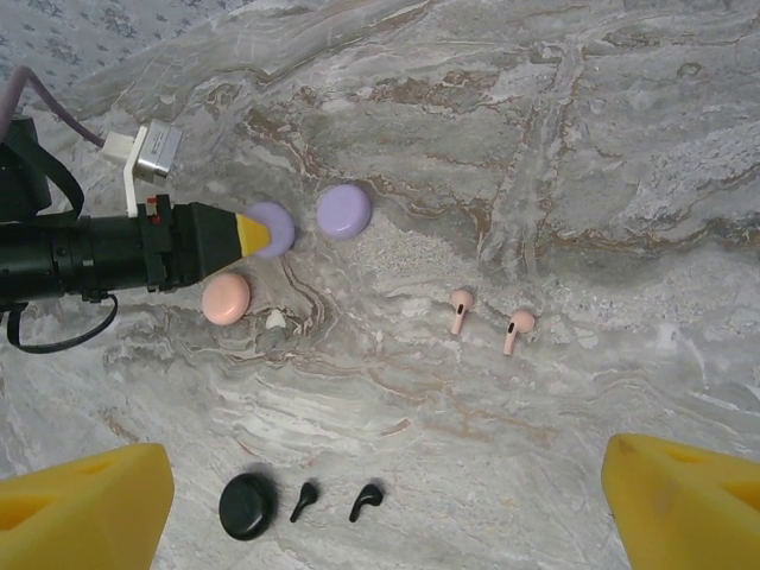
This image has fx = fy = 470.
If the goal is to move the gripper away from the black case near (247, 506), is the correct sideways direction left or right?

right

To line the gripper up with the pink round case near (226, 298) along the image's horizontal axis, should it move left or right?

left

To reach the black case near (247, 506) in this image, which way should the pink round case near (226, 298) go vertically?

down

